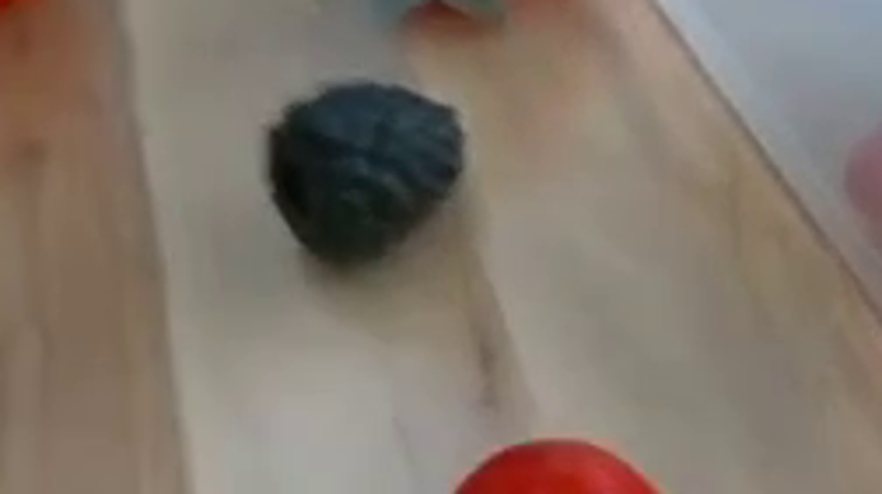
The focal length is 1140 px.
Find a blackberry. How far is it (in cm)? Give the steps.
Position in the image: (365, 145)
Opposite edges: (292, 228), (421, 99)
Apparent span = √((421 - 292)² + (228 - 99)²) = 182 px
Real span ≈ 2.4 cm
Depth = focal length × real span / apparent span = 1140 × 2.4 / 182 = 15.0 cm
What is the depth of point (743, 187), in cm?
16.1
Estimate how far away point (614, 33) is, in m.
0.181
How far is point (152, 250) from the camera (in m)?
0.165
